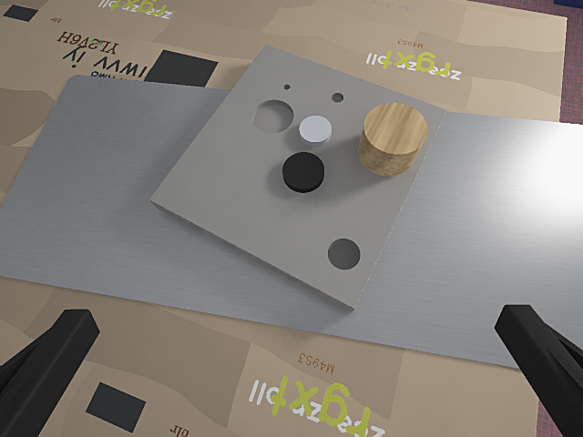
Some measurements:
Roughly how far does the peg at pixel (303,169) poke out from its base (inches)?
0.3

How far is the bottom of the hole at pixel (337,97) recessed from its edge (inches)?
0.2

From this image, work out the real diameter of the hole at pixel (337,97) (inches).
0.5

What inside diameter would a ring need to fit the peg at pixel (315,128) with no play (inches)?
1.2

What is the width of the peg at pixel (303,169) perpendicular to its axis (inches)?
1.4

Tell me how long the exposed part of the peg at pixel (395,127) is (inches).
1.4

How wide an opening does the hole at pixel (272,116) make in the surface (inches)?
1.6

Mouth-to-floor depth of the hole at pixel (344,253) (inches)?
0.5

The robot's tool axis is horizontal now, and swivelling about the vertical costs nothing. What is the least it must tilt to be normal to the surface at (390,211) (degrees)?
90

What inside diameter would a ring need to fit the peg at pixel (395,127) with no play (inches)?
2.0

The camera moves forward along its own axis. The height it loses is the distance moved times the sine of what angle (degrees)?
68

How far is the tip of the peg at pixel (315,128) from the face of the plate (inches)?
0.3

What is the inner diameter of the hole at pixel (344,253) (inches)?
1.0

